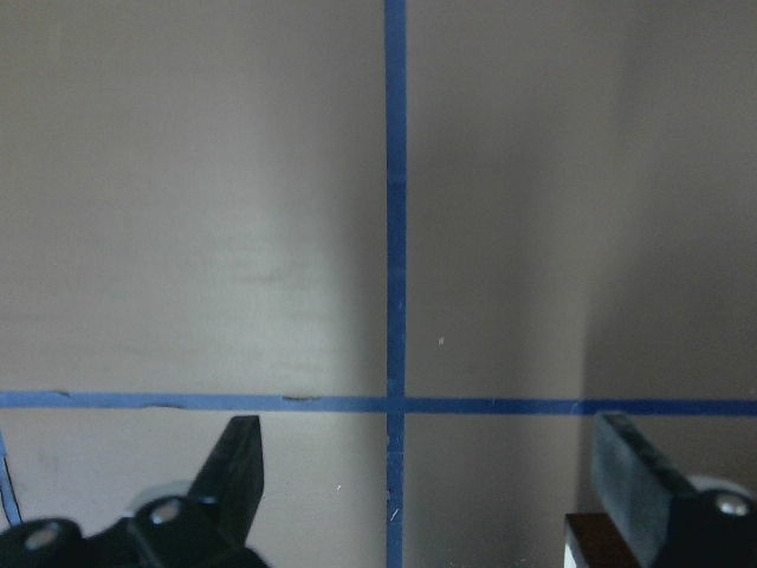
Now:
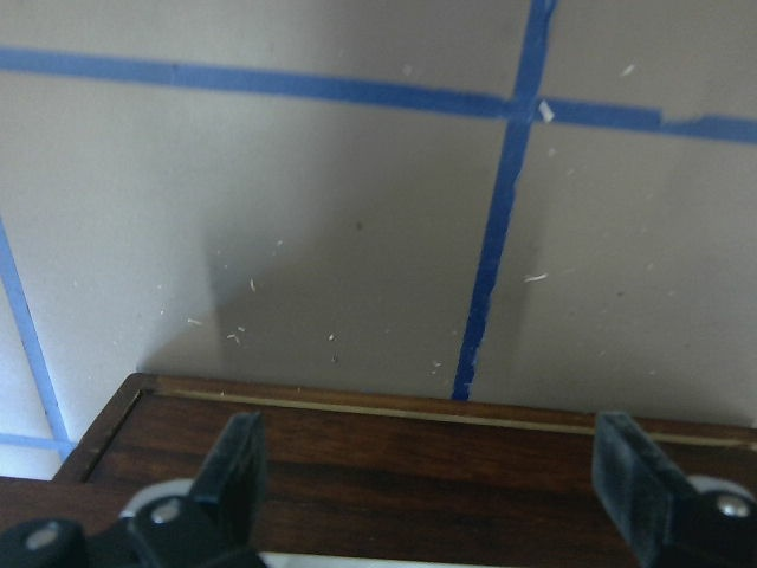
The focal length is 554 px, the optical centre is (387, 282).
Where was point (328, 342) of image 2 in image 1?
out of view
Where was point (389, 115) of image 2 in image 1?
[730, 419]
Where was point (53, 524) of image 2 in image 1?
on the gripper
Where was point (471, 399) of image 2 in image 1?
out of view
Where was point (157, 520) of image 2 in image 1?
on the gripper
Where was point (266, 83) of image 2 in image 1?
[640, 406]
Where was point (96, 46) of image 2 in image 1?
[515, 393]
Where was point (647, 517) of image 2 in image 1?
on the gripper
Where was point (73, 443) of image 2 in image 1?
out of view
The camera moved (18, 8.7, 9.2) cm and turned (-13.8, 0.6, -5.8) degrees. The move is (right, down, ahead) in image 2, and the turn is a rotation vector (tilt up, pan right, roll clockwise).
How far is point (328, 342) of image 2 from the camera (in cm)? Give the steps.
Match in image 1: out of view, so can't triangulate
Estimated depth ~ 28.9 cm
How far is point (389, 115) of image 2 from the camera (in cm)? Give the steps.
Match in image 1: (730, 419)
Lens distortion: small
Without the rotation = (730, 419) rotated by (13.8, -0.6, 5.8) degrees = (702, 315)
Parallax in x = 702 - 389 = 313 px
Pixels from centre = 702 - 387 = 315 px
Depth = (focal length * move right - pixels from centre * move ahead) / parallax = (554 * 18 - 315 * 9.2) / 313 = (9972 - 2898) / 313 = 7074 / 313 = 22.6 cm
